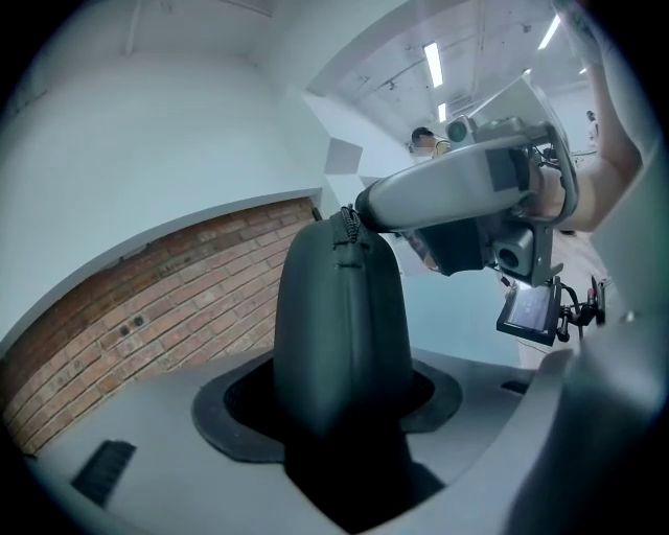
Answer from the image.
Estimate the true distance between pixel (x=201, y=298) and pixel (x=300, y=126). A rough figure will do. About 1106 mm.
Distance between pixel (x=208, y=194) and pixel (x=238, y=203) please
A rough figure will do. Around 128 mm.
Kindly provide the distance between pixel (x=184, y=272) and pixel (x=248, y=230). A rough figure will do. Roughly 340 mm.
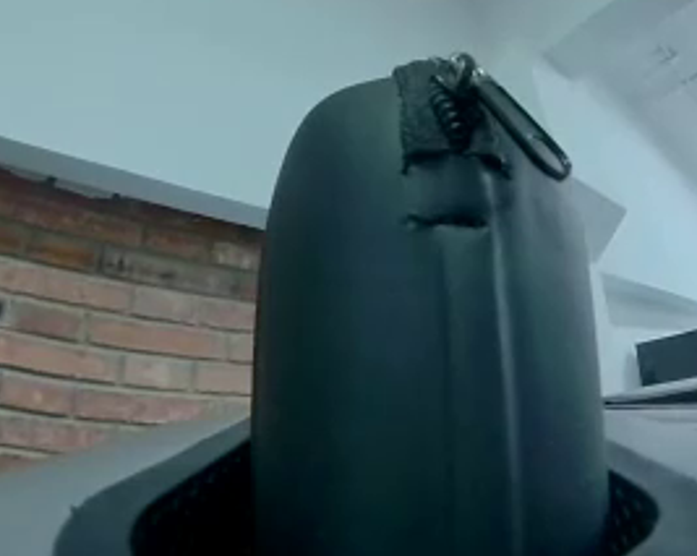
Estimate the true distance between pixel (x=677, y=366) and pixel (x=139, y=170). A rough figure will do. About 1787 mm.
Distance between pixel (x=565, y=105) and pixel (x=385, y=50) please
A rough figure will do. Around 643 mm.
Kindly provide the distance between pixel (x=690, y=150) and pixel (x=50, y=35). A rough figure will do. Roughly 3443 mm.
